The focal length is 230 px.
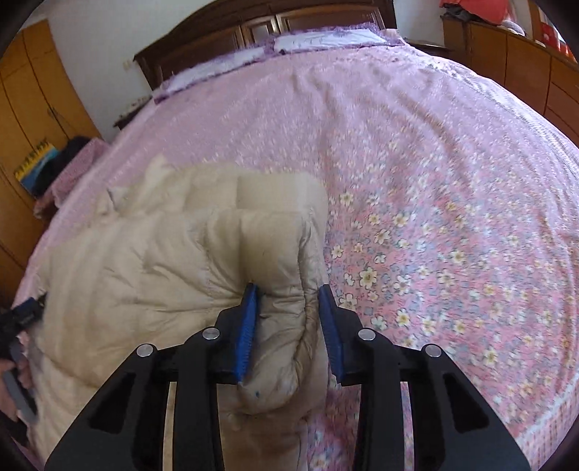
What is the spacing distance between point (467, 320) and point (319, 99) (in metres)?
0.38

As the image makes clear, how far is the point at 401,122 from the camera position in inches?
9.17

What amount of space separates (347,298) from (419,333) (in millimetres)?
47

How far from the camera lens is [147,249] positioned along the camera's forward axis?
0.415 ft

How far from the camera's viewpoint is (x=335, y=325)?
81 millimetres

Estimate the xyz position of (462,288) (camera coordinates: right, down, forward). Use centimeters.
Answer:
(10.6, 3.2, 10.5)

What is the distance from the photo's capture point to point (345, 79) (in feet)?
1.32

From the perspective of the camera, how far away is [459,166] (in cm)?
16.5

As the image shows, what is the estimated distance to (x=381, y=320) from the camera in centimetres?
10.9

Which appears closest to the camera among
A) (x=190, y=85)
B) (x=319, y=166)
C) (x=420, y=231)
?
(x=420, y=231)

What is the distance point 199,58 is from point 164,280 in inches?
69.89

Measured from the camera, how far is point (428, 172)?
16.8cm

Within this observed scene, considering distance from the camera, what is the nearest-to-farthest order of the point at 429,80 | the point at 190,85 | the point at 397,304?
the point at 397,304, the point at 429,80, the point at 190,85

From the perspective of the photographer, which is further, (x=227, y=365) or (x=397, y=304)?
(x=397, y=304)

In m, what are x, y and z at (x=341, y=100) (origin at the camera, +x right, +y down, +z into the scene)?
(0.085, -0.220, 0.313)

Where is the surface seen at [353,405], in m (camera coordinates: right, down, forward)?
(0.033, 0.086, 0.086)

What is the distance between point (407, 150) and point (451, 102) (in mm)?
230

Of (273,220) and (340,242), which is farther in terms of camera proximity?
(340,242)

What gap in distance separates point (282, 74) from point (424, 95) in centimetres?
43.9

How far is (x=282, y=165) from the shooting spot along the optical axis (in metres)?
0.23

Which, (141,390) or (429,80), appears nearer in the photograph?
(141,390)

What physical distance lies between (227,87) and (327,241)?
712mm

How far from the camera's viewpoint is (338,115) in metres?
0.28
